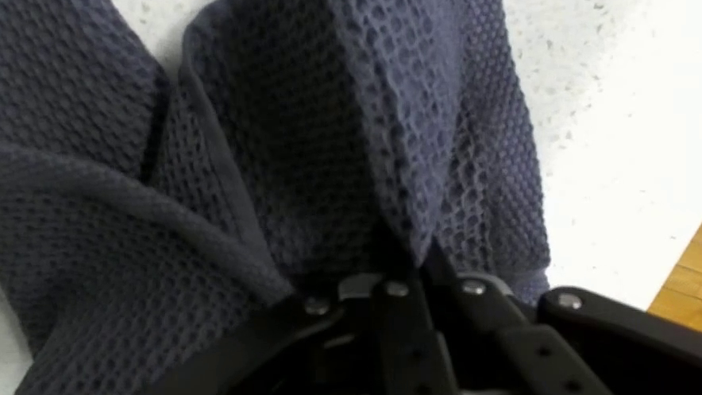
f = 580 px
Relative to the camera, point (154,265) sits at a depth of 18.8 cm.
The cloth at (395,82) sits 13.9 cm from the camera.
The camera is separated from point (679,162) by 24.6 cm.
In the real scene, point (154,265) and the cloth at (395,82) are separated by 10.3 cm, point to point.
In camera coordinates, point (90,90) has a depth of 19.2 cm.
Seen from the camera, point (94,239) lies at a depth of 19.2 cm.
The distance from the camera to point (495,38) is 17.3 cm.
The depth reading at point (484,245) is 17.3 cm.
